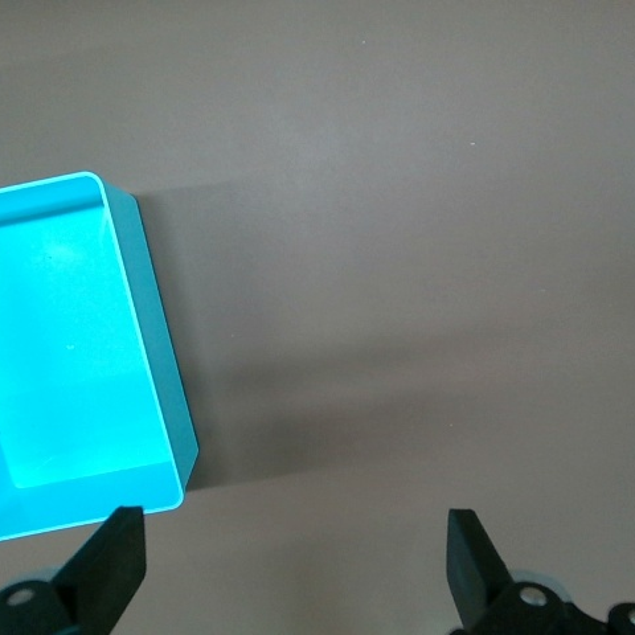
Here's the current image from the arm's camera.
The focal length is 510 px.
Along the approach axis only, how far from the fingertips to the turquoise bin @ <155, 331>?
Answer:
344 mm.
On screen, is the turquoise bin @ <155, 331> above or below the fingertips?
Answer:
Above.
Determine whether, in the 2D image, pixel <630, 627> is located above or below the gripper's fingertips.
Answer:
Below.
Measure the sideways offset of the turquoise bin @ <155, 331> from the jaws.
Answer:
163 mm to the left.
